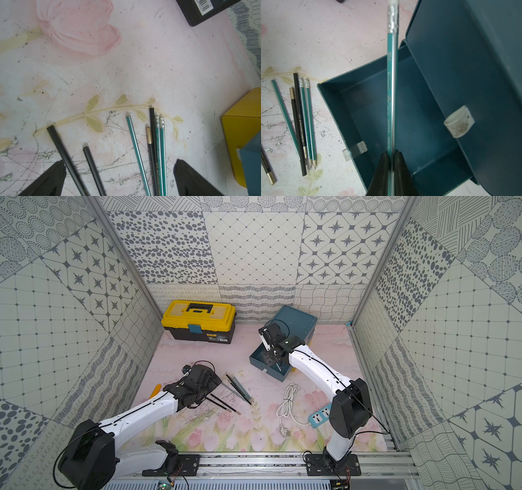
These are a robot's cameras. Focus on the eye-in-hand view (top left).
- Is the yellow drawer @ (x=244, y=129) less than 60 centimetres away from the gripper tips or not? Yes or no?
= Yes
